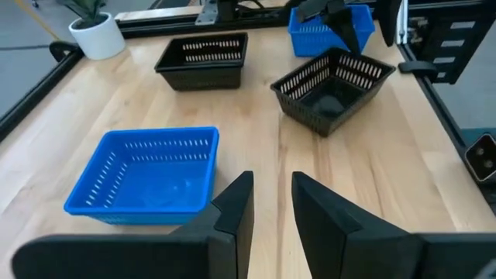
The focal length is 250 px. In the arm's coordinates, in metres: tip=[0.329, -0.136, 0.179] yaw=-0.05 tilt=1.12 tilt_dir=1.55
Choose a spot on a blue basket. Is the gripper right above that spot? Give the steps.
Blue basket: at (145, 183)
Spot straight below the gripper: below the picture
Error right in the picture ≈ -0.167 m
Error up in the picture ≈ 0.134 m
Picture right, in the arm's axes = (cos(yaw), sin(yaw)) = (cos(-0.05), sin(-0.05)) = (0.999, -0.050)
Picture up, in the arm's axes = (-sin(yaw), cos(yaw)) = (0.050, 0.999)
Move = error right × picture right + error up × picture up = -0.167 × (0.999, -0.050) + 0.134 × (0.050, 0.999) = (-0.160, 0.142) m
Target = tip + move = (0.329, -0.136) + (-0.160, 0.142) = (0.169, 0.006) m
Distance to move = √((-0.160)² + 0.142²) = 0.214 m
Lined up (within 0.02 m)? 0.214 ≥ 0.02, so no
